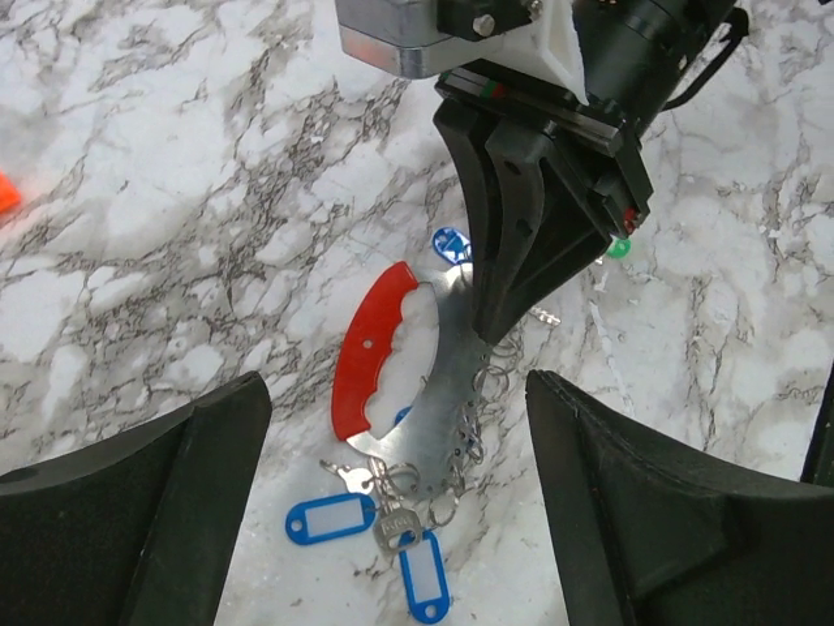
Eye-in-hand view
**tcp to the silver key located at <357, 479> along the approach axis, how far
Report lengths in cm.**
roughly 3.4 centimeters

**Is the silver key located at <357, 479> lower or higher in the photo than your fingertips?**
lower

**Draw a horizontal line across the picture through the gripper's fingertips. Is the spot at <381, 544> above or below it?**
below

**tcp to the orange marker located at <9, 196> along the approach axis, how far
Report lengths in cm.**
roughly 16.8 centimeters

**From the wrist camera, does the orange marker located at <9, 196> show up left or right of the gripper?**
left

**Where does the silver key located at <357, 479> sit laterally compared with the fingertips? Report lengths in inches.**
left 1.1 inches

